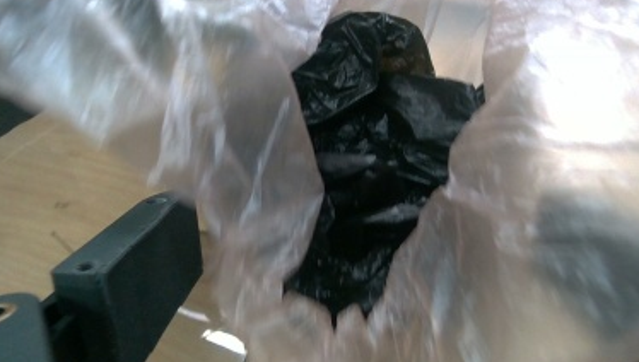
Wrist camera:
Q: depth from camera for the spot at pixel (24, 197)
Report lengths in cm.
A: About 35.4cm.
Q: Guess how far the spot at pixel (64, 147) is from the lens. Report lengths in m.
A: About 0.419m.
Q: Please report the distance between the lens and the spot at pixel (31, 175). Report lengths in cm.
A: About 38.4cm.
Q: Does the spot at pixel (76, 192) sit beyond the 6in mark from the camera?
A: Yes.
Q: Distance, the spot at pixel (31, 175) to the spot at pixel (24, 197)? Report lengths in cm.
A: About 4.1cm.
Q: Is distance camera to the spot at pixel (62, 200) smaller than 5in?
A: No.
